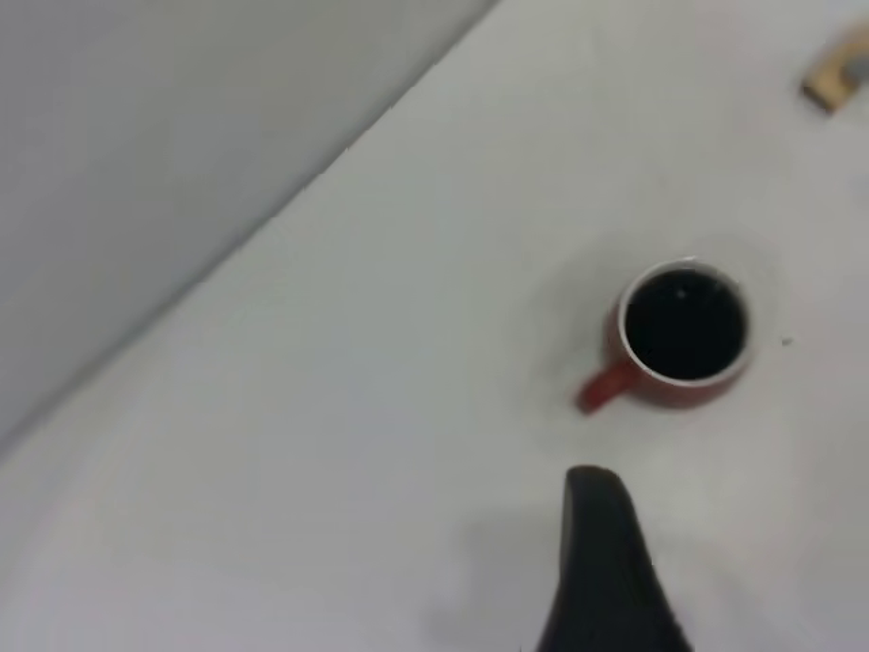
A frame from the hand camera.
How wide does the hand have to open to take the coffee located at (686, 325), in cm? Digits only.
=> 7.1
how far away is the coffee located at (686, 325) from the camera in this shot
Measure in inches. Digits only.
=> 21.1
